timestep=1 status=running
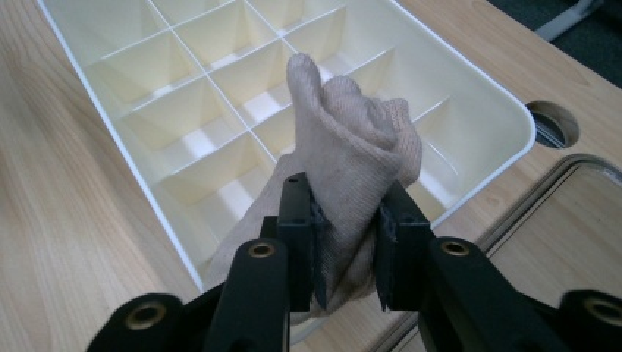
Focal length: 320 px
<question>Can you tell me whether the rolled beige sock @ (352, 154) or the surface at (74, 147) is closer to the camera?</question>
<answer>rolled beige sock @ (352, 154)</answer>
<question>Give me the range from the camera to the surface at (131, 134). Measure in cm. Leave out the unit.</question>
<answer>20.8</answer>
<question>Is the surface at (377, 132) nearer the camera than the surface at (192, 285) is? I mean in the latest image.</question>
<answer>yes</answer>
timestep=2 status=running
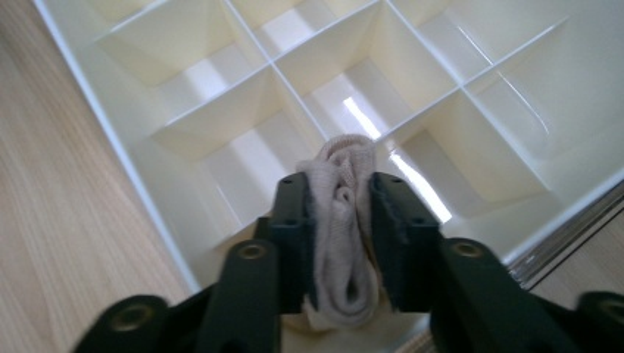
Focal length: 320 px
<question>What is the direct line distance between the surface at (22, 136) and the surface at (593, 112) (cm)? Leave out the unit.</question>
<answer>31.9</answer>
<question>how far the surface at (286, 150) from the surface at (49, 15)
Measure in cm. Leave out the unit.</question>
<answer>11.6</answer>
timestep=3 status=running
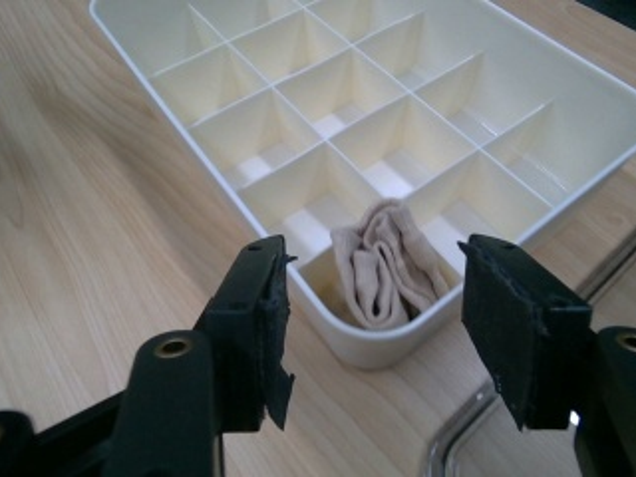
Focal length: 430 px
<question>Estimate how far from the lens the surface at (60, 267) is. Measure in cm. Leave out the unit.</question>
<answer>27.1</answer>
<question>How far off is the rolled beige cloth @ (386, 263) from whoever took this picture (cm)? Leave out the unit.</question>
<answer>20.1</answer>
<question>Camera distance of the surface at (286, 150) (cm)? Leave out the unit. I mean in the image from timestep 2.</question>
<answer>18.4</answer>
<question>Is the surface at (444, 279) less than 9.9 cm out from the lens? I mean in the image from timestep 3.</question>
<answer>no</answer>
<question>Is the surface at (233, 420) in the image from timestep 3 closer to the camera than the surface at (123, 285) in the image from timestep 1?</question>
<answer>yes</answer>
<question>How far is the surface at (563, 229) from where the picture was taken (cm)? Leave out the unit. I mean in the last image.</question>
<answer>25.9</answer>
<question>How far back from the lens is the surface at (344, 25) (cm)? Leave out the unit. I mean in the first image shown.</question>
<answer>27.3</answer>
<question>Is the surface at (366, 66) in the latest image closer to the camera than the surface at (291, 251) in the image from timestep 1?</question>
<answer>no</answer>
